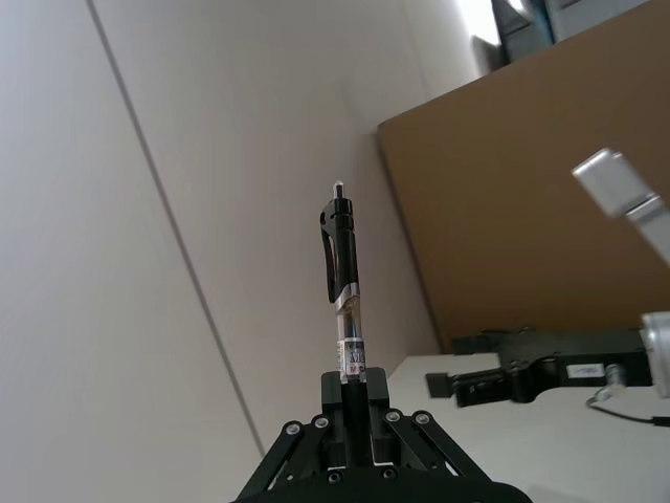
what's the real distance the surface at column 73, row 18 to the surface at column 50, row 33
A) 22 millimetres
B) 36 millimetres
B

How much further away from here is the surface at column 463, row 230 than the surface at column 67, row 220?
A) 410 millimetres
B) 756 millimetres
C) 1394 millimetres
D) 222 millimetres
A

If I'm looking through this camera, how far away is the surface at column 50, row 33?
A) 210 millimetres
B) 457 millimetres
B

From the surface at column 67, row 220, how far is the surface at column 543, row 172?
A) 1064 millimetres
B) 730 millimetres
B

